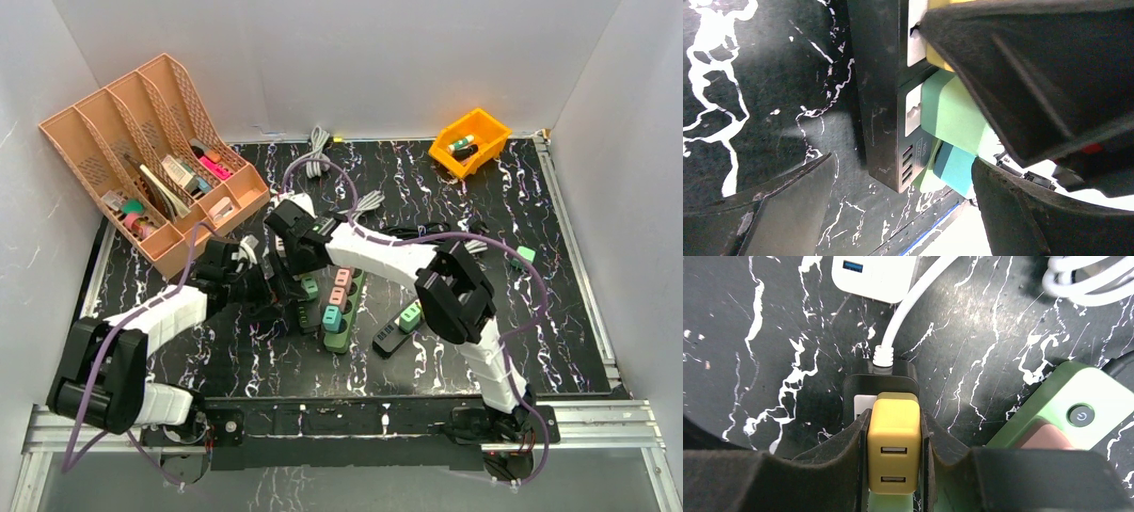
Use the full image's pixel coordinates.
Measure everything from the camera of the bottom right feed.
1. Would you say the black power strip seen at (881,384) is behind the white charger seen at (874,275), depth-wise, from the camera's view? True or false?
False
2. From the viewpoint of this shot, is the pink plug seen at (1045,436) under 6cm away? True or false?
False
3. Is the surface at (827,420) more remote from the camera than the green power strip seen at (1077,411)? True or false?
True
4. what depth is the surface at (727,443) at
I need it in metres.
Estimated at 0.223m.
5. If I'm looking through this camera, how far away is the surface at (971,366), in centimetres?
About 18.5cm.
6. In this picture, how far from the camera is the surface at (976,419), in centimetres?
Roughly 19.9cm from the viewpoint.
